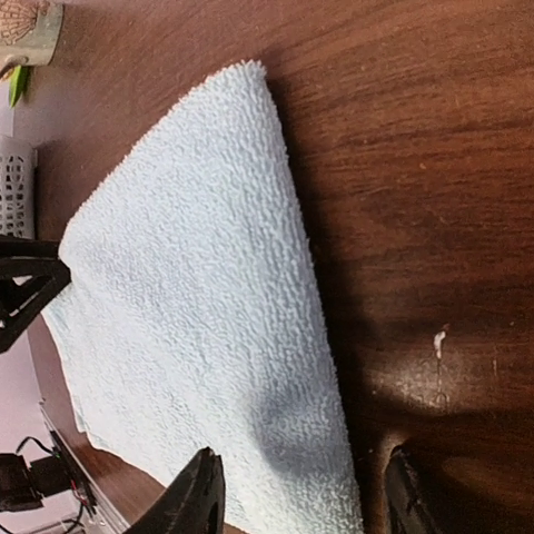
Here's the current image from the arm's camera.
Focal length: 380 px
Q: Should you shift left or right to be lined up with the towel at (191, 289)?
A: Should be left.
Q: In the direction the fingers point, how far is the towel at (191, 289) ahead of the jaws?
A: Roughly 43 millimeters ahead of the tips.
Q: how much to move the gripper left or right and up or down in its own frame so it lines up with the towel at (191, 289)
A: The gripper should go 36 millimeters to the left and 32 millimeters up.
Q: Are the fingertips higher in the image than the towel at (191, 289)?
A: No.
